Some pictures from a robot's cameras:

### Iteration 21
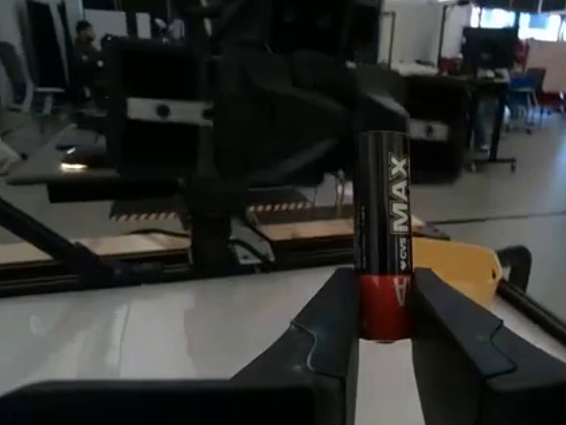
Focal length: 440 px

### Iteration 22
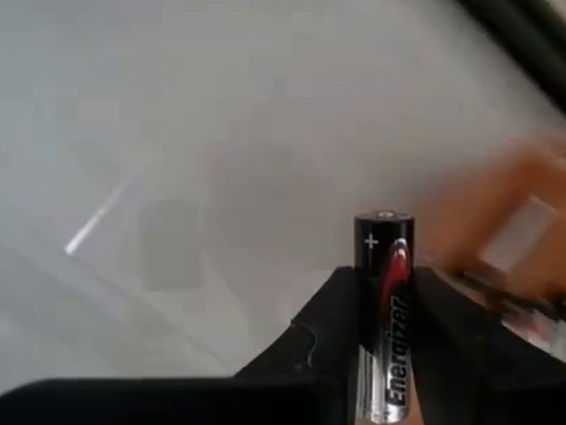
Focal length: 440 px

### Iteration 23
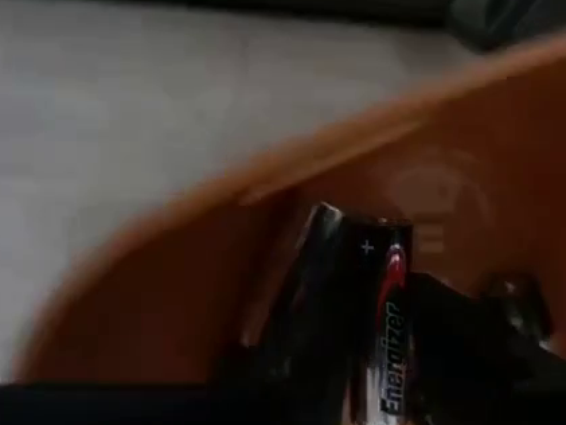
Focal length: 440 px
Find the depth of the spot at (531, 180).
Around 0.09 metres
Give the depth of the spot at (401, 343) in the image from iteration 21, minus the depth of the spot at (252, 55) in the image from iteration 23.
0.36 metres
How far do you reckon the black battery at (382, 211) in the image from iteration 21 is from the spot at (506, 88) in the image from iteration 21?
Around 5.28 metres
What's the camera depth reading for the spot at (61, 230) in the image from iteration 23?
Around 0.11 metres
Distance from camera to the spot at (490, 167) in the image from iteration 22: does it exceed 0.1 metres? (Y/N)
Y
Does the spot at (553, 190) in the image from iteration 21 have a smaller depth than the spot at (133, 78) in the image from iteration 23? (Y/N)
N
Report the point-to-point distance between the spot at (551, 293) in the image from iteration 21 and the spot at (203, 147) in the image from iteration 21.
Around 2.56 metres
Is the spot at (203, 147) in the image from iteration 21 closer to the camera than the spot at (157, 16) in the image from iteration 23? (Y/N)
N
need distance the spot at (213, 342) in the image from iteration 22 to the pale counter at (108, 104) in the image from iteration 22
Around 0.10 metres
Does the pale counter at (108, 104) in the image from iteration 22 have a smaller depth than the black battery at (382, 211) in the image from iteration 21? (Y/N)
N
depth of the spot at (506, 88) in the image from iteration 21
Around 4.56 metres
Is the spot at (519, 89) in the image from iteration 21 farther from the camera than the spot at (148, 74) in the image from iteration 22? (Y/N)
Y
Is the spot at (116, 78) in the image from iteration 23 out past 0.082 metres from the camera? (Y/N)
Y
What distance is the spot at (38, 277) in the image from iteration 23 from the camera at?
Around 0.12 metres
